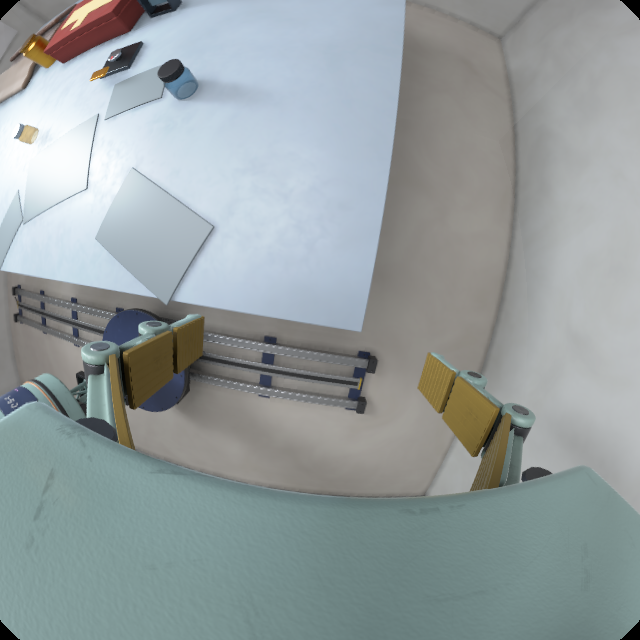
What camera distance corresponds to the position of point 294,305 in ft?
1.52

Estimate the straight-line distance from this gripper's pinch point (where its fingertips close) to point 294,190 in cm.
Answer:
33.8

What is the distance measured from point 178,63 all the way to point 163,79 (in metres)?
0.04

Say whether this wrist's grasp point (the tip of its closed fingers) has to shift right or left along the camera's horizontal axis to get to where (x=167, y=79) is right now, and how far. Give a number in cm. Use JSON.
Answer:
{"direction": "left", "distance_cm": 28.1}

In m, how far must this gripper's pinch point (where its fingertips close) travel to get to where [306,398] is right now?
1.11

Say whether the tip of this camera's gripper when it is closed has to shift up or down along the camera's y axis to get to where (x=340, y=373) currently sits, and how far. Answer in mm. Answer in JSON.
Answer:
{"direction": "down", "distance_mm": 233}

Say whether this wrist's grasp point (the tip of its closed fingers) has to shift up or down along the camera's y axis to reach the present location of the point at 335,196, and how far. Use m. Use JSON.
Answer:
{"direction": "up", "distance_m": 0.240}

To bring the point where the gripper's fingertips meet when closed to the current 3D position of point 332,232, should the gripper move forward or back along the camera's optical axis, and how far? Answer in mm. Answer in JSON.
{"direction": "forward", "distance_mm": 239}

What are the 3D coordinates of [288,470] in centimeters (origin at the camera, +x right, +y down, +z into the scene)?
(-18.9, 90.1, 140.1)

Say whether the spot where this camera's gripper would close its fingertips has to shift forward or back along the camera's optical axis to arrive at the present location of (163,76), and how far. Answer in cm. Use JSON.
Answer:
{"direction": "forward", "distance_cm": 7.8}

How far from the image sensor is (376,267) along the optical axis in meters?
1.16

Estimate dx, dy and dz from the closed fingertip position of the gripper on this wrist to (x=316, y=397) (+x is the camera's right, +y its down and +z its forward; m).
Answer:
(-0.013, 0.350, 1.051)

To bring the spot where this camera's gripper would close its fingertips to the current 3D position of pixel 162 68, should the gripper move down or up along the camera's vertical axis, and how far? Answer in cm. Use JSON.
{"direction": "up", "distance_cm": 50.2}

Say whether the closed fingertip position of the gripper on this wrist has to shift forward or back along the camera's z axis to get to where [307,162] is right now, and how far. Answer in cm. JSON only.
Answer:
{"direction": "forward", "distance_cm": 21.1}

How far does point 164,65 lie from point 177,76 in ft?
0.15

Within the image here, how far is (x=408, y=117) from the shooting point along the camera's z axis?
0.99m

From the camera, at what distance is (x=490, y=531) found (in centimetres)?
2.1

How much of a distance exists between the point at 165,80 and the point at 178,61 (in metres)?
0.04

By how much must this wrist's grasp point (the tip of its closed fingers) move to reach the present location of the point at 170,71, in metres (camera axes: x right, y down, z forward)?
(-0.272, -0.485, 0.076)

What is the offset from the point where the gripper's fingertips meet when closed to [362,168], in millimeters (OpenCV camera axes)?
(79, -295, 214)
